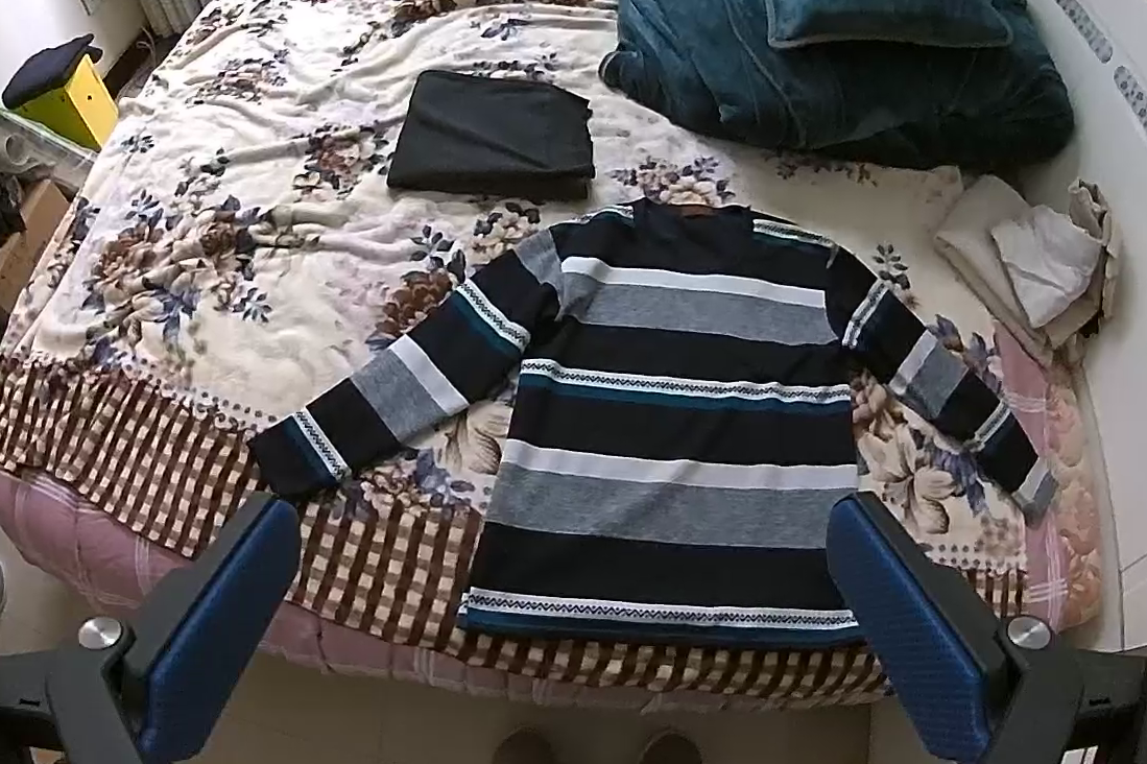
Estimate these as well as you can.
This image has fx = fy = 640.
> For a 60 centimeters opening, is the folded black garment at column 493, row 139 narrow enough?
Yep
> how far apart the folded black garment at column 493, row 139 and the pillow at column 837, row 17
Use cm.
58.6 centimeters
